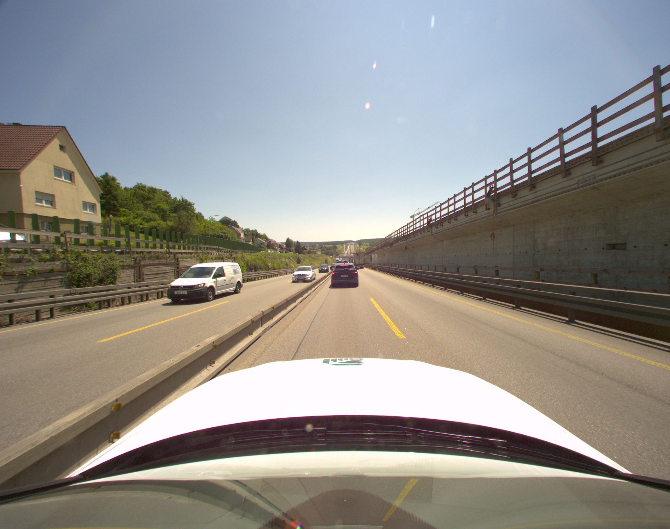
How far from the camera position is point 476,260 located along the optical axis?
17.3 metres

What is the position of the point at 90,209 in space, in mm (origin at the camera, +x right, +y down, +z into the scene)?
(-27077, -5791, 27257)

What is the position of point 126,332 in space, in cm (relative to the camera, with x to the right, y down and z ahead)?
(-517, 166, 608)

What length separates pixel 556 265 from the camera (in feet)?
35.5

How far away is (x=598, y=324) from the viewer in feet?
20.4

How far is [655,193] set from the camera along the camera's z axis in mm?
7281

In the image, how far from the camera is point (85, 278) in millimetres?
10151

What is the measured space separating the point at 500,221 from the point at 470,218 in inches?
93.5

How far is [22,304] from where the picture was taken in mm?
7492

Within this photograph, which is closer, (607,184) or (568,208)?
(607,184)

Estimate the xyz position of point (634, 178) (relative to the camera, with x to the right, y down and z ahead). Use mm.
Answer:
(8444, -2398, 7176)

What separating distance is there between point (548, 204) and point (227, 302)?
14091 mm

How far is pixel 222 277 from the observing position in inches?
501

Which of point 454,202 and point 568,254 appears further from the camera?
point 454,202

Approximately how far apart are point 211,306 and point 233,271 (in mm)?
4522

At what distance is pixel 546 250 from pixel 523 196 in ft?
8.51

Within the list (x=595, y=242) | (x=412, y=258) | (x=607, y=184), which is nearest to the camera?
(x=607, y=184)

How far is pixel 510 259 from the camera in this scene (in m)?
13.8

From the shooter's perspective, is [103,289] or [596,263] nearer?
[596,263]

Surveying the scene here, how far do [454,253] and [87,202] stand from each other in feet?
121

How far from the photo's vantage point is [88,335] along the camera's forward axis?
5.86 m

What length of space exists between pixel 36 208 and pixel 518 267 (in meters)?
35.8

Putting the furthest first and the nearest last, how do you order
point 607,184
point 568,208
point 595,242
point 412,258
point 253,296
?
1. point 412,258
2. point 253,296
3. point 568,208
4. point 595,242
5. point 607,184
